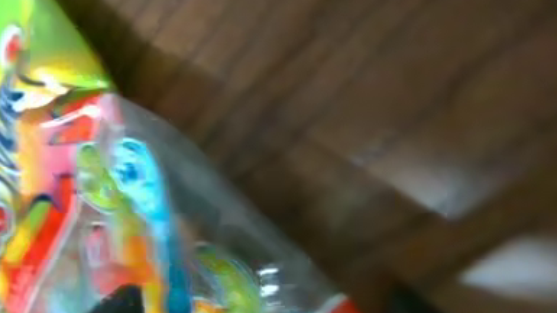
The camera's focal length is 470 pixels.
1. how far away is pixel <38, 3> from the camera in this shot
Depth: 11.6 cm.
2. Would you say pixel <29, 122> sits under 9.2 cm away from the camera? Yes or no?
no
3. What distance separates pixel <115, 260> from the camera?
Estimated at 11.2 cm.
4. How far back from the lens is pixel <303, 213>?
Roughly 10.0 cm.
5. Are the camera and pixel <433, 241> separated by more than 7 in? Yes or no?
no
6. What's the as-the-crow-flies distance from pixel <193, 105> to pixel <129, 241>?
~3.5 cm
